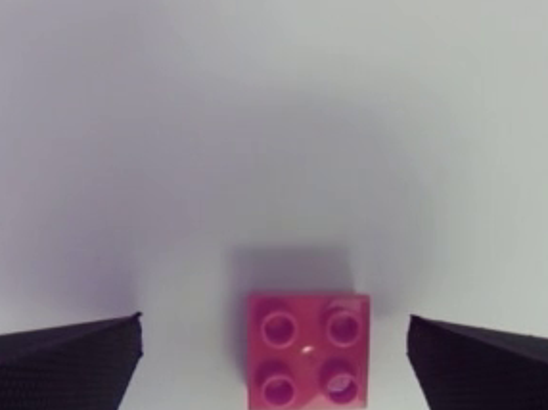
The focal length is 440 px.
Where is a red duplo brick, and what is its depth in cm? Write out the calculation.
Location: (307, 353)
Opposite edges: (246, 352), (368, 352)
Apparent size = 368 − 246 = 122 px
Physical size ≈ 3.1 cm
Distance from the camera = focal length × physical size / apparent size = 440 × 3.1 / 122 = 11.2 cm
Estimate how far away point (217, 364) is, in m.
0.124
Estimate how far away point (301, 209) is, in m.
0.129
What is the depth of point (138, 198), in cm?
12.7
